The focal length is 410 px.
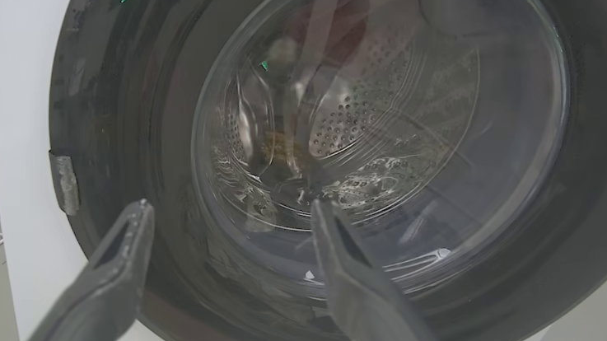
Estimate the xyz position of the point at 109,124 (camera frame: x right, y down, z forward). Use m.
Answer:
(-0.142, -0.034, 0.281)

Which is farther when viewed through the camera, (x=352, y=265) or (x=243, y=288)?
(x=243, y=288)

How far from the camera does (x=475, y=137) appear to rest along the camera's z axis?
1.346ft

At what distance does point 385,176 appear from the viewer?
1.440 ft

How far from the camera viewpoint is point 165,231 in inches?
13.01

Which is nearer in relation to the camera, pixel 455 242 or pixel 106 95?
pixel 106 95

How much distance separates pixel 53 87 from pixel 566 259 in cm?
46.3

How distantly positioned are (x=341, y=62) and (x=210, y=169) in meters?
0.147

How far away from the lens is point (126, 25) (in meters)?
0.256

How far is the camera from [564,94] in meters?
0.352

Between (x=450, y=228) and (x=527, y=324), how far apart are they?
121mm

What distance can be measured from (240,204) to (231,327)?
0.399 feet

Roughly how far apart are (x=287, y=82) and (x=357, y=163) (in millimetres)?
114

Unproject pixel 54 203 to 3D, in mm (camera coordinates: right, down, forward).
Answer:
(-213, 28, 321)

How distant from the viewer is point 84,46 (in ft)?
0.828

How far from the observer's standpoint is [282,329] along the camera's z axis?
40.5 cm

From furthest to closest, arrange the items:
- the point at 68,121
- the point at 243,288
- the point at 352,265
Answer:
the point at 243,288 > the point at 68,121 > the point at 352,265

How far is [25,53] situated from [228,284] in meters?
0.256

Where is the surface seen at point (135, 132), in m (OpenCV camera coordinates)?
(-0.126, -0.029, 0.293)

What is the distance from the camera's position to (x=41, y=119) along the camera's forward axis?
0.943 ft

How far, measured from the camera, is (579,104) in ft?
1.155

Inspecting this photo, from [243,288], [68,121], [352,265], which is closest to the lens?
[352,265]
